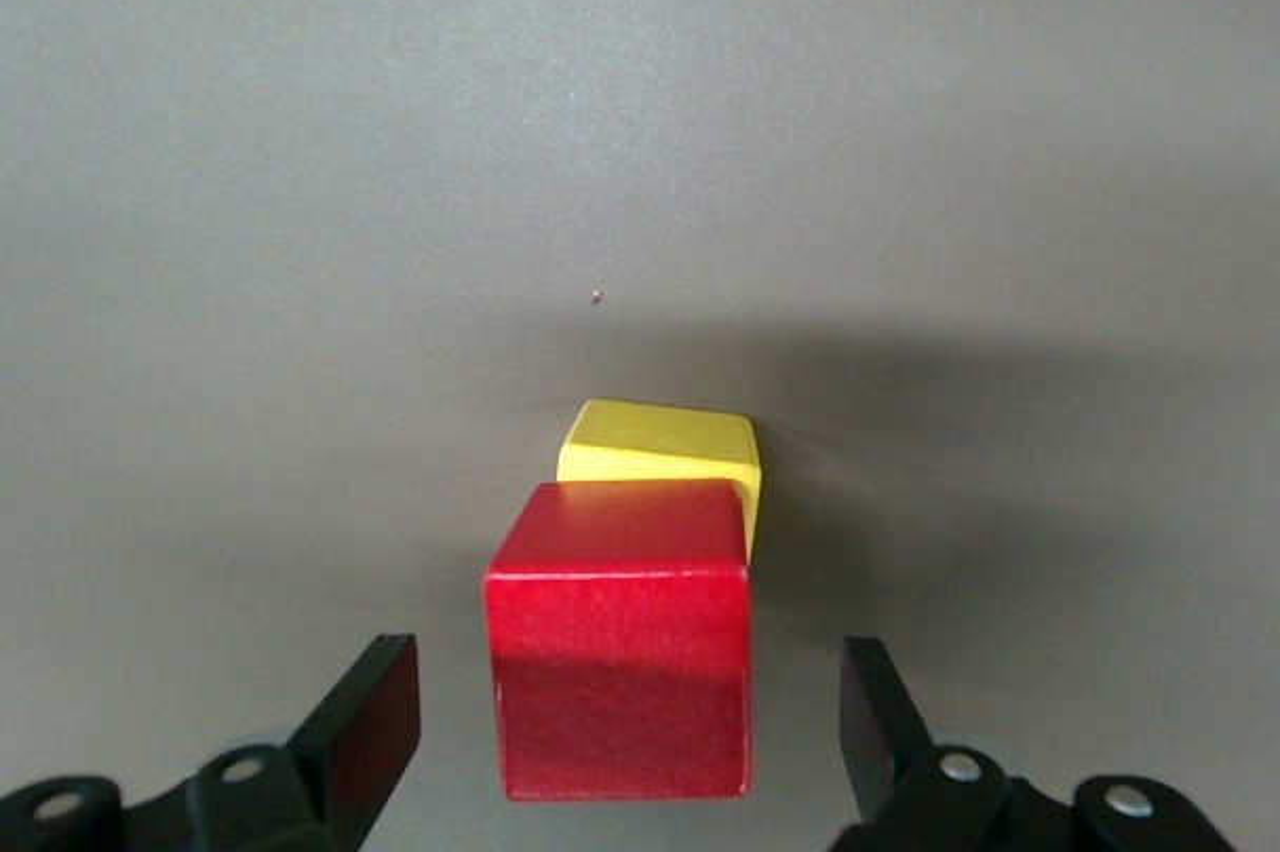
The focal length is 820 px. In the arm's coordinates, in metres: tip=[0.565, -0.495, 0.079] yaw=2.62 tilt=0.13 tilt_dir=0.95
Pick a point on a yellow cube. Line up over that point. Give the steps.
Yellow cube: at (665, 452)
Spot straight below the gripper: (630, 663)
Offset right in the image ≈ 0.006 m
Offset up in the image ≈ 0.028 m
Image right, in the arm's axes = (cos(yaw), sin(yaw)) = (cos(2.62), sin(2.62)) = (-0.867, 0.498)
Image up, in the arm's axes = (-sin(yaw), cos(yaw)) = (-0.498, -0.867)
Move = offset right · image right + offset up · image up = 0.006 · (-0.867, 0.498) + 0.028 · (-0.498, -0.867) = (-0.019, -0.021) m
New position = tip + move = (0.565, -0.495) + (-0.019, -0.021) = (0.546, -0.516) m
Distance to move = √((-0.019)² + (-0.021)²) = 0.028 m
Lined up before moving (within 0.02 m)? 0.028 ≥ 0.02, so no
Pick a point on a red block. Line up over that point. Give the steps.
Red block: at (621, 642)
Spot straight below the gripper: (630, 663)
Offset right in the image ≈ -0.001 m
Offset up in the image ≈ 0.011 m
Image right, in the arm's axes = (cos(yaw), sin(yaw)) = (cos(2.62), sin(2.62)) = (-0.867, 0.498)
Image up, in the arm's axes = (-sin(yaw), cos(yaw)) = (-0.498, -0.867)
Move = offset right · image right + offset up · image up = -0.001 · (-0.867, 0.498) + 0.011 · (-0.498, -0.867) = (-0.005, -0.010) m
New position = tip + move = (0.565, -0.495) + (-0.005, -0.010) = (0.560, -0.505) m
Distance to move = √((-0.005)² + (-0.010)²) = 0.011 m
Lined up before moving (within 0.02 m)? 0.011 < 0.02, so yes
